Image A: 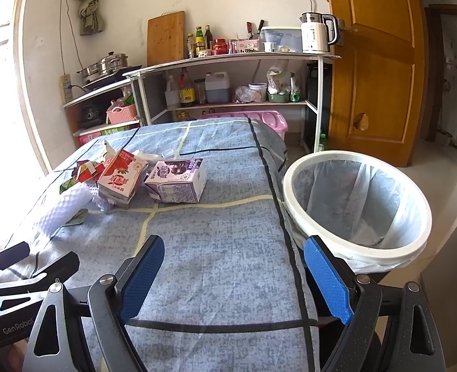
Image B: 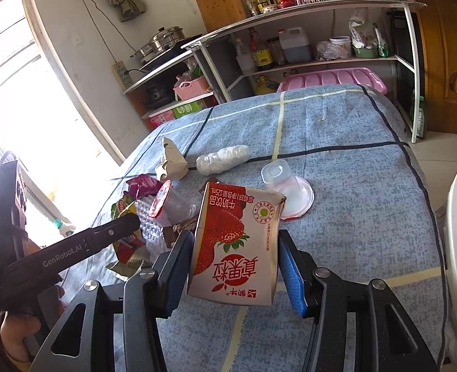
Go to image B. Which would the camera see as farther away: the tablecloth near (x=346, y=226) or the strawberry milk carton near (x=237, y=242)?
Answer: The tablecloth
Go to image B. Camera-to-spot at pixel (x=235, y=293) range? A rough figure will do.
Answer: Around 0.10 m
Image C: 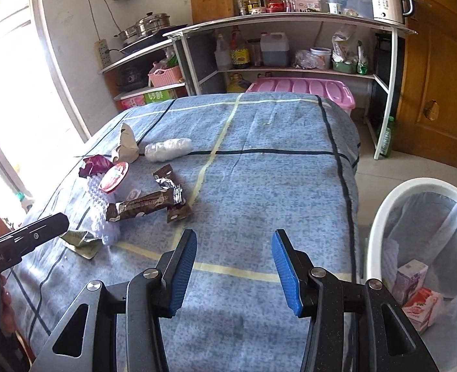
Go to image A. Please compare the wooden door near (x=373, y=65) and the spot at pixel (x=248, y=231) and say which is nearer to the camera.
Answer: The spot at pixel (x=248, y=231)
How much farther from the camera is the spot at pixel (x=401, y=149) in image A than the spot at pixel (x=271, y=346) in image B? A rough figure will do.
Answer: 0.95 m
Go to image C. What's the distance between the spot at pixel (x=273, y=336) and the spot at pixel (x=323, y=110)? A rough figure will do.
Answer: Around 0.33 m
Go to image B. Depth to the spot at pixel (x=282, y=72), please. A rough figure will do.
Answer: Around 1.06 m
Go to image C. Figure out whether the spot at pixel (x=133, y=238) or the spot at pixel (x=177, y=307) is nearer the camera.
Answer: The spot at pixel (x=177, y=307)
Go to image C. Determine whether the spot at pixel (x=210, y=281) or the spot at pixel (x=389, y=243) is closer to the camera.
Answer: The spot at pixel (x=210, y=281)
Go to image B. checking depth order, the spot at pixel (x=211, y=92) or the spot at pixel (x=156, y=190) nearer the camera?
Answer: The spot at pixel (x=156, y=190)
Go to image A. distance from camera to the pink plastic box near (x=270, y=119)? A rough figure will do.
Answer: Around 1.10 m
